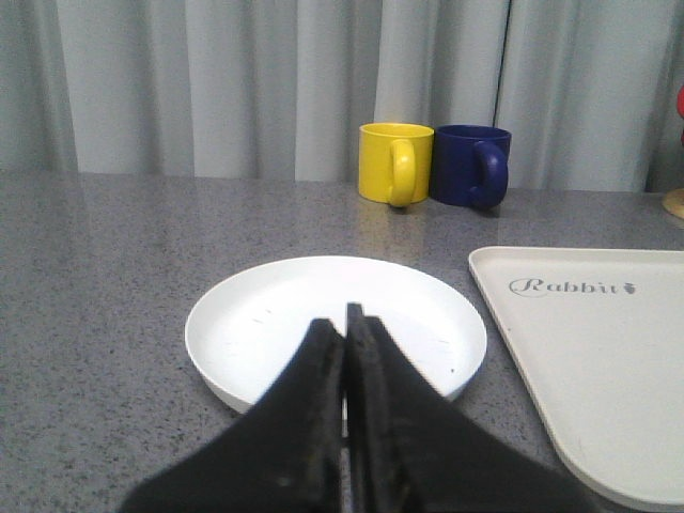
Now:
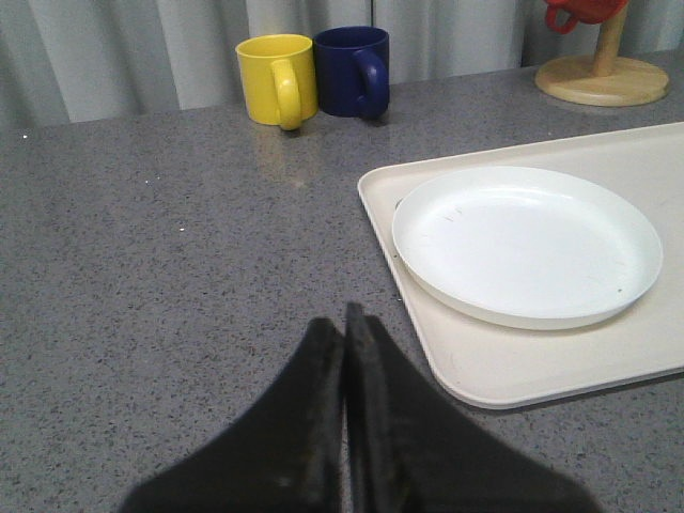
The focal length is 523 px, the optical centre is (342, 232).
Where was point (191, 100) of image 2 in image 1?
[307, 174]
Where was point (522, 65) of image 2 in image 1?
[645, 191]
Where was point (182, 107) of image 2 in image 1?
[296, 178]
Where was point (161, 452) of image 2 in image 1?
hidden
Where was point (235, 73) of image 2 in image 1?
[352, 154]
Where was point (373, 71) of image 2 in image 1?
[494, 160]
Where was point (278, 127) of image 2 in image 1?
[386, 204]
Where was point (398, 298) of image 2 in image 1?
[512, 371]
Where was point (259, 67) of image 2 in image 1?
[379, 144]
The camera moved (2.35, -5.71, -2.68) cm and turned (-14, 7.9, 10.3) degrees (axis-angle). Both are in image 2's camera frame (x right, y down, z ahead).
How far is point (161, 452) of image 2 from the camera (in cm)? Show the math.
Same point in image 1: hidden, so can't triangulate
Depth by eye ≈ 27.9 cm
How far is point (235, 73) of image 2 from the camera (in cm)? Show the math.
Same point in image 1: (352, 154)
Lens distortion: small
With the camera's turn undone = (352, 154) rotated by (14, -7.9, -10.3) degrees = (250, 21)
Shift in y = 21 - 73 = -52 px
Pixels from centre = 21 - 232 = -211 px
Depth = (focal length · move down - pixels from centre · move ahead) / shift = (523 · (-5.71) - (-211) · (-2.68)) / (-52) = (-2986.33 - 565.48) / (-52) = -3551.81 / (-52) = 68.3 cm
